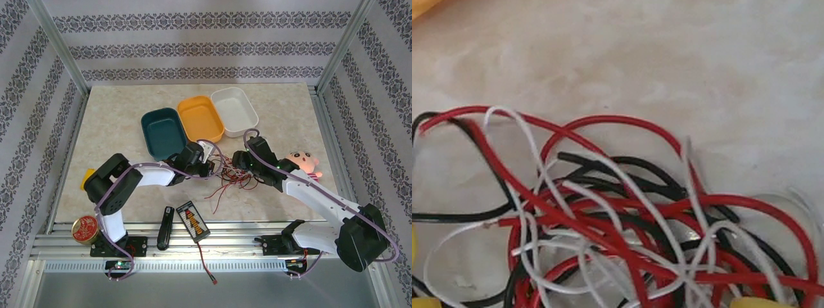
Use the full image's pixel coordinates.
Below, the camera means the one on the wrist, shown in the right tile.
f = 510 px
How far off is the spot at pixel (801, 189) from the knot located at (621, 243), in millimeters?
72 millimeters.
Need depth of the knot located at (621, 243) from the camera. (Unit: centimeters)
20.3 centimeters.
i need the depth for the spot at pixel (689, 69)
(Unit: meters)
0.217 meters.
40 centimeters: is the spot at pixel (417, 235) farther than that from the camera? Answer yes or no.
No.
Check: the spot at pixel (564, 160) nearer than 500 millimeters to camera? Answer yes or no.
Yes.
